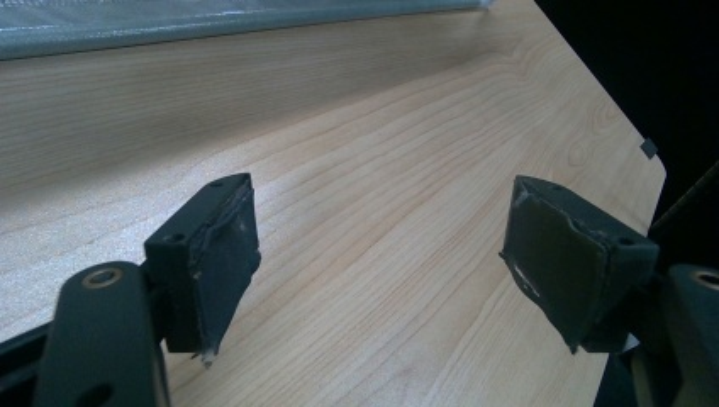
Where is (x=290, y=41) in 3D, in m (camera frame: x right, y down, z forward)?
(-0.041, -0.098, 0.221)

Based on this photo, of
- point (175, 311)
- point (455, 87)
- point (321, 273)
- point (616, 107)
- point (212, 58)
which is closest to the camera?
point (175, 311)

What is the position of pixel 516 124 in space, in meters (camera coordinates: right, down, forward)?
(0.136, -0.069, 0.319)

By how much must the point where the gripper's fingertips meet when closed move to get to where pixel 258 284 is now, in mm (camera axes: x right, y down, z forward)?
(-46, 37, 41)

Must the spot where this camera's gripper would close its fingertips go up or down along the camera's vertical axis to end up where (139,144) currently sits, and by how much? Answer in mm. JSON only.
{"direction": "up", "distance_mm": 19}

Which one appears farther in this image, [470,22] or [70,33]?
[470,22]

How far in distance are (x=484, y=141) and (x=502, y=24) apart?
0.205 meters

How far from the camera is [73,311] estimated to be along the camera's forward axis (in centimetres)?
6.0

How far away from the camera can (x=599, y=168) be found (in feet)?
1.217

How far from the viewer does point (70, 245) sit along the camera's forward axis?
0.403 feet

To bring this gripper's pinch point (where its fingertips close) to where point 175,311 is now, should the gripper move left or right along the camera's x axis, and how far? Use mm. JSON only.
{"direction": "left", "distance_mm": 41}

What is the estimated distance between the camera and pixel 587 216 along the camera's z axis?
0.268 ft

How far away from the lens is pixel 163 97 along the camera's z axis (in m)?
0.163

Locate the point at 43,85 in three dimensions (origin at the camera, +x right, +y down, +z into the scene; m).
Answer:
(-0.121, -0.045, 0.140)

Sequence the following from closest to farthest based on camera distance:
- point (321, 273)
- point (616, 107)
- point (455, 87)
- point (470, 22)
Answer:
point (321, 273) → point (455, 87) → point (470, 22) → point (616, 107)

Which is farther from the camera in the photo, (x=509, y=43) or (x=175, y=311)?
(x=509, y=43)

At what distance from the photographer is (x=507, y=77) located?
0.353 meters

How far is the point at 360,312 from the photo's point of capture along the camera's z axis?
166mm

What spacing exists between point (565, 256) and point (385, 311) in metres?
0.104

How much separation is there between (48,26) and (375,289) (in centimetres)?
17.6

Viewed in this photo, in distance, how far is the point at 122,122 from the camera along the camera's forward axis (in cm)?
14.9

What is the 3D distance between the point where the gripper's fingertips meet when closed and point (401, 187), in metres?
0.108

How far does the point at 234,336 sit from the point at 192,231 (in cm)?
7.8

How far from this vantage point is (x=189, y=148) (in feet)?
0.522

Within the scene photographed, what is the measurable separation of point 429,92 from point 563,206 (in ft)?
0.672

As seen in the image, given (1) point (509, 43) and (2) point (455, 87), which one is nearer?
(2) point (455, 87)
